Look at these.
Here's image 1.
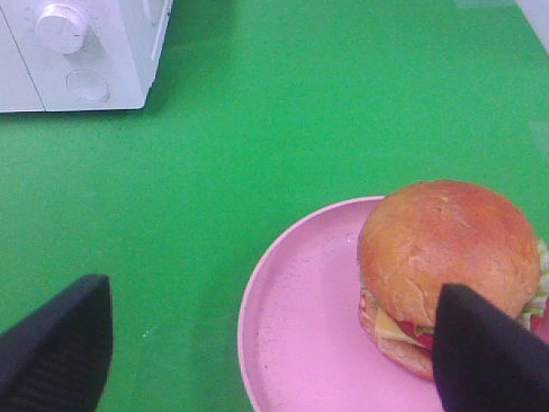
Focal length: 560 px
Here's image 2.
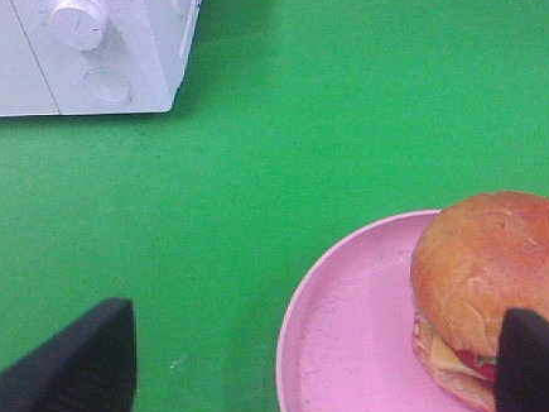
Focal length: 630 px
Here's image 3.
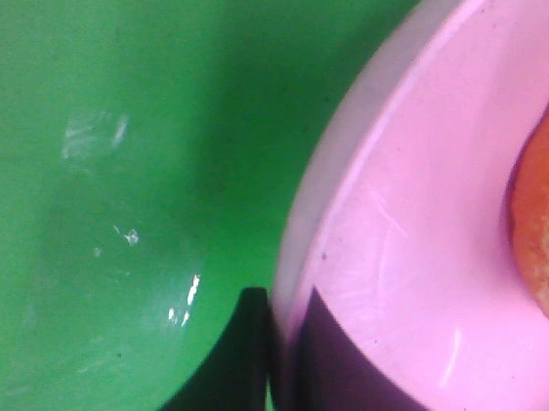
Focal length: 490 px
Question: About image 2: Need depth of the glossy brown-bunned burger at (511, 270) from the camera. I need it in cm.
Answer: 30 cm.

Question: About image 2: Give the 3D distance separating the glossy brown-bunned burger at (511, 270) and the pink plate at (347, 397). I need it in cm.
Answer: 12 cm.

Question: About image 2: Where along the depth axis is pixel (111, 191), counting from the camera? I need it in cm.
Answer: 49 cm.

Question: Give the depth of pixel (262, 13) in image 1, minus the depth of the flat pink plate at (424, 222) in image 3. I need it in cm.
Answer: 48 cm.

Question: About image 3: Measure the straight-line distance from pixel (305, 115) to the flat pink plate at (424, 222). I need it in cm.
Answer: 7 cm.

